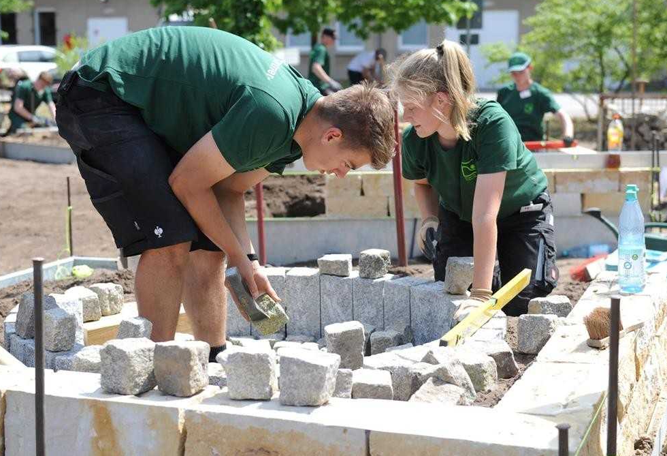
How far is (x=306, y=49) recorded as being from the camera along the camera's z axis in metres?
28.2

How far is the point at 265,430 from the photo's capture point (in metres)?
2.54

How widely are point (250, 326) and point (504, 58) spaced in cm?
1342

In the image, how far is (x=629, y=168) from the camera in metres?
7.56

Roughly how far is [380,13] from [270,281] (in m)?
11.0

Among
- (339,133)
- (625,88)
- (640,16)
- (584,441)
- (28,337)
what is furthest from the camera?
(625,88)

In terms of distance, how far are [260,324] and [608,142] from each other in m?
5.48

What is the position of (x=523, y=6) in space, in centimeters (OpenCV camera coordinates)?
(574, -670, 2812)

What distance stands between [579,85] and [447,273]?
14.3 meters

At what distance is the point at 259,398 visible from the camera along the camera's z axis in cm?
270

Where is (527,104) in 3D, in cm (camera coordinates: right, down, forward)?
(175, -111, 839)

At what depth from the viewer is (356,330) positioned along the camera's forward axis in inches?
147

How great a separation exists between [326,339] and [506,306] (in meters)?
1.15

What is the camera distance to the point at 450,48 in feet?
12.4

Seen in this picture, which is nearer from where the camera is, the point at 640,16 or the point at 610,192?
the point at 610,192

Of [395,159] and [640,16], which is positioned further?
[640,16]

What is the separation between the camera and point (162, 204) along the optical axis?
10.7 feet

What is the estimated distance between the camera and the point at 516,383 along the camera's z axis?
9.27ft

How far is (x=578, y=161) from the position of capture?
24.9 ft

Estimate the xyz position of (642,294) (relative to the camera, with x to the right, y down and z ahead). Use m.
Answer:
(1.24, 0.27, 3.73)

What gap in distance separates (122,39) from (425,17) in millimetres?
12101

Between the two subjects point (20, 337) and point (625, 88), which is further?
point (625, 88)

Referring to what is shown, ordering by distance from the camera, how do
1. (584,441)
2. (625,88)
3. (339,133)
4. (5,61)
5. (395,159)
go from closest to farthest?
(584,441), (339,133), (395,159), (625,88), (5,61)
